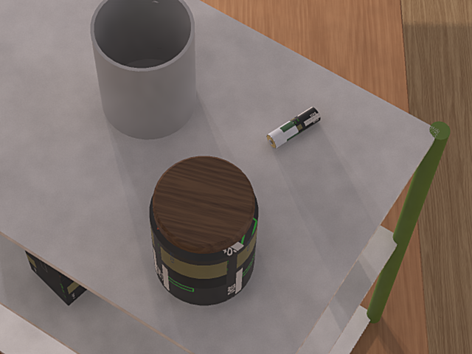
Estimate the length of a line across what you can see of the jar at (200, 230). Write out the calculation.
Real span: about 8.0 cm
Edge pixels: (151, 230), (257, 230)
Apparent span = 257 - 151 = 106 px
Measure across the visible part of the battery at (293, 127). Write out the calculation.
Real span: about 5.2 cm
Edge pixels: (269, 142), (318, 112)
Apparent span = sqrt((318 - 269)^2 + (142 - 112)^2) = 57 px
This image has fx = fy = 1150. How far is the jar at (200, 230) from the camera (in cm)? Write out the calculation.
Depth = focal length * real span / apparent span = 1150 * 8.0 / 106 = 86.8 cm
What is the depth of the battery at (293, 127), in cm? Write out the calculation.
Depth = focal length * real span / apparent span = 1150 * 5.2 / 57 = 104.9 cm
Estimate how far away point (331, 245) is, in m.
0.980
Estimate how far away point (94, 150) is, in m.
1.017
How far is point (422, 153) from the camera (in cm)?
102.2
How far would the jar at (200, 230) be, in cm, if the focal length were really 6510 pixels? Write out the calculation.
Depth = focal length * real span / apparent span = 6510 * 8.0 / 106 = 491.3 cm
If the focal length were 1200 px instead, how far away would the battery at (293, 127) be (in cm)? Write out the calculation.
Depth = focal length * real span / apparent span = 1200 * 5.2 / 57 = 109.5 cm
